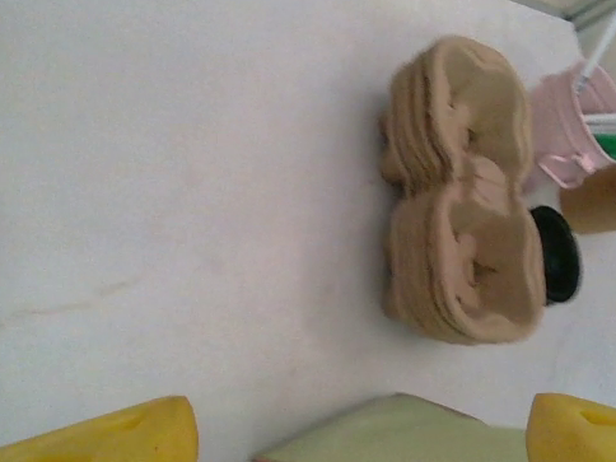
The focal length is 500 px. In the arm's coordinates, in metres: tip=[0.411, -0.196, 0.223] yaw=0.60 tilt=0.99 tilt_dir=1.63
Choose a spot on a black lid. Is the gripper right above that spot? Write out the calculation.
Black lid: at (558, 256)
Going straight down, the gripper lands at: (108, 421)
Gap right in the image ≈ 0.369 m
Gap up in the image ≈ 0.144 m
Image right, in the arm's axes = (cos(yaw), sin(yaw)) = (cos(0.60), sin(0.60)) = (0.825, 0.565)
Image up, in the arm's axes = (-sin(yaw), cos(yaw)) = (-0.565, 0.825)
Move = gap right × image right + gap up × image up = 0.369 × (0.825, 0.565) + 0.144 × (-0.565, 0.825) = (0.223, 0.327) m
New position = tip + move = (0.411, -0.196) + (0.223, 0.327) = (0.634, 0.131) m
Length of the move = √(0.223² + 0.327²) = 0.396 m
Lined up (within 0.02 m)? 0.396 ≥ 0.02, so no
